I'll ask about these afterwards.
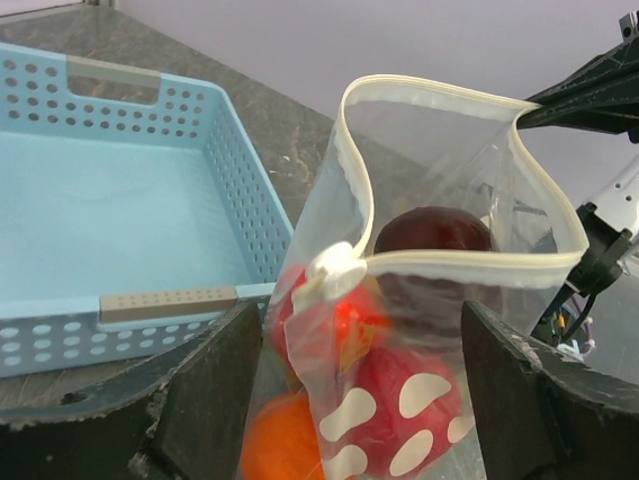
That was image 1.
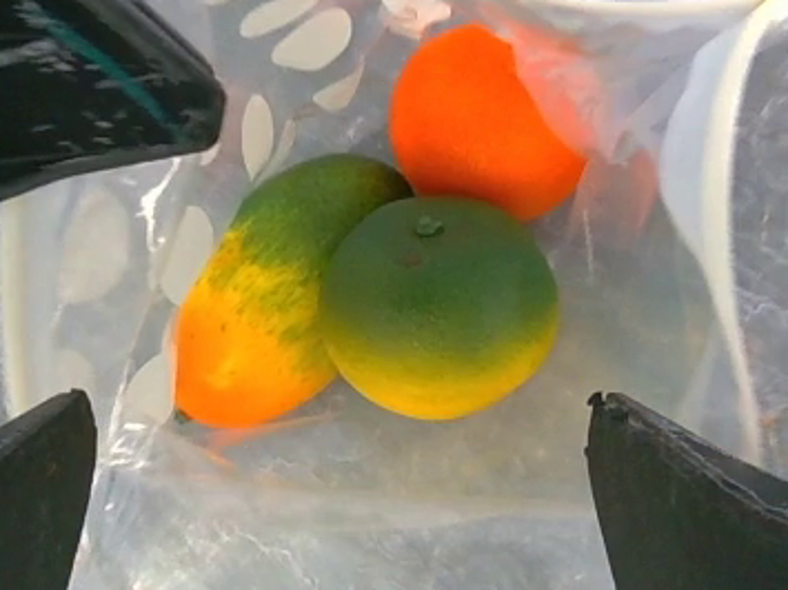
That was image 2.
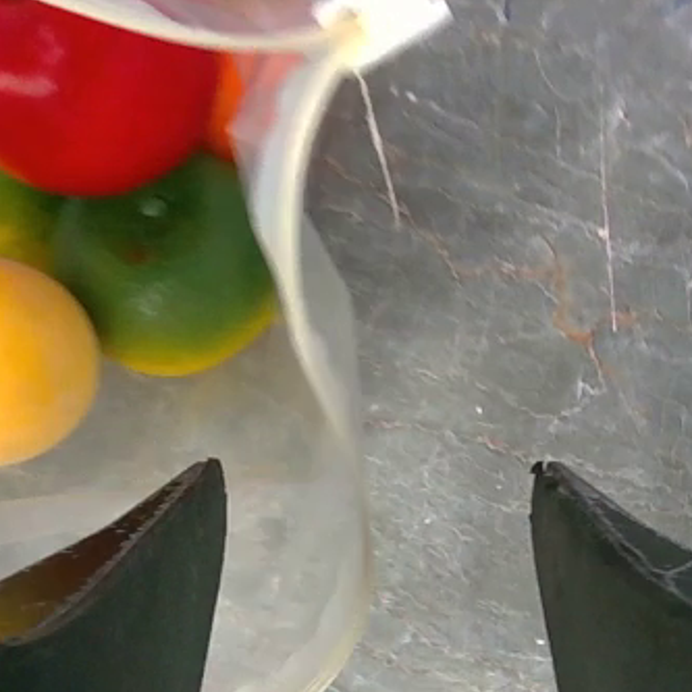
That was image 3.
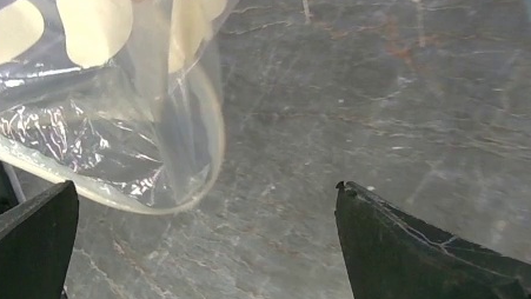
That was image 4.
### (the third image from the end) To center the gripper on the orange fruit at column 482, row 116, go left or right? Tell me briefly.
The orange fruit at column 482, row 116? right.

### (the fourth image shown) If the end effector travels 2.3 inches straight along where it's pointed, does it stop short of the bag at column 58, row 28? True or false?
False.

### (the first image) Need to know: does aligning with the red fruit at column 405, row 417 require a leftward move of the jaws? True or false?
False.

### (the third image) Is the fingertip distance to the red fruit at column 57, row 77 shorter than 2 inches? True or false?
False.

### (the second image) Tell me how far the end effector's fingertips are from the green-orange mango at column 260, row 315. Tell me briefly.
6.0 inches away.

